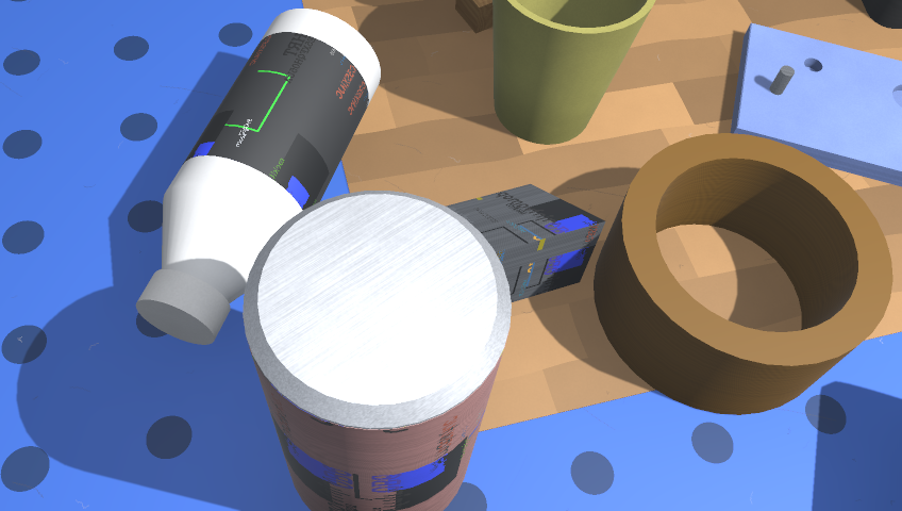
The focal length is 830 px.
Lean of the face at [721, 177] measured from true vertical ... 0 degrees
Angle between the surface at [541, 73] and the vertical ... 7 degrees
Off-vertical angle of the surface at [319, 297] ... 90 degrees
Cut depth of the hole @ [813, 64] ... 0.006 m
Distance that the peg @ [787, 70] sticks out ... 0.013 m
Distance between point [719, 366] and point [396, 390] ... 0.149 m
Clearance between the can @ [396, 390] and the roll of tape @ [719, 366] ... 0.069 m
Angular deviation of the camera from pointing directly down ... 31 degrees
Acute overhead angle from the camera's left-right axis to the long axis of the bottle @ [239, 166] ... 72 degrees
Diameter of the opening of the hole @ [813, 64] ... 0.009 m
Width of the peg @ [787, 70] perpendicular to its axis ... 0.007 m
